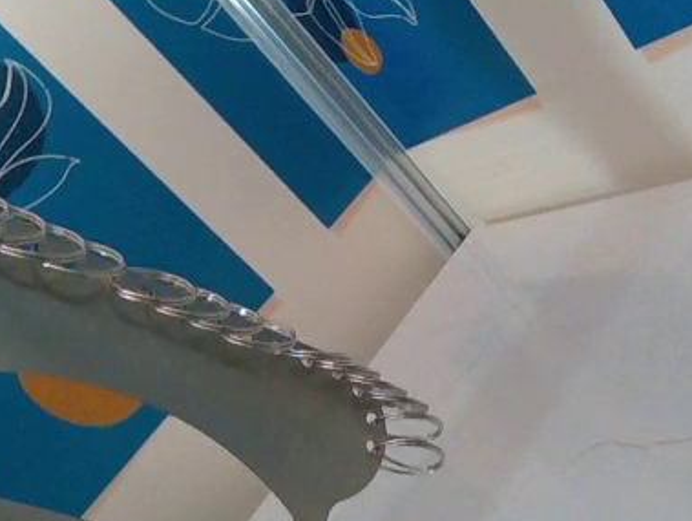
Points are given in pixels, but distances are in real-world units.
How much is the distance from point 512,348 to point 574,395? 12.2cm
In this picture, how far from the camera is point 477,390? 63.9cm
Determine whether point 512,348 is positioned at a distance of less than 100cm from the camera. yes
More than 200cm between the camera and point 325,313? no
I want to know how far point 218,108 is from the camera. 87.8cm
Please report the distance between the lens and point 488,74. 75.3cm
